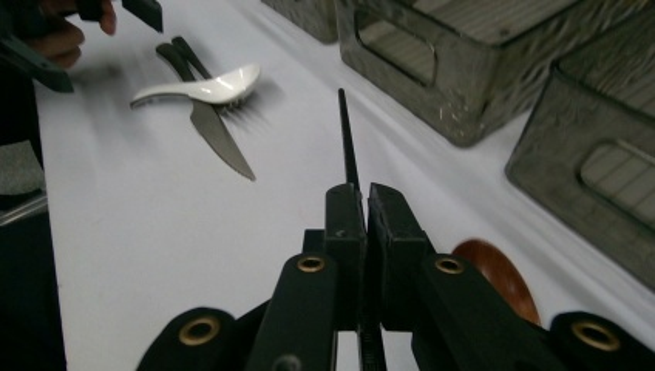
**Distance of point (383, 135) from the lens? I need it in centimeters. Roughly is fine.**
24

**Can you tell how far point (325, 265) is from the camera? I need it in centimeters. Roughly is fine.**
7

**between point (241, 263) and point (196, 183) which is further from camera**
point (196, 183)

**does the camera sit more than 7 cm from point (564, 251)**
yep

**the depth at point (419, 217)? I need it in centimeters. Roughly is fine.**
20

**Less than 24 cm between the lens and point (569, 195)?**
yep

**Compute the norm of the vector from point (383, 135) to point (196, 183). I need it in centimeters. Roughly is fine.**
14

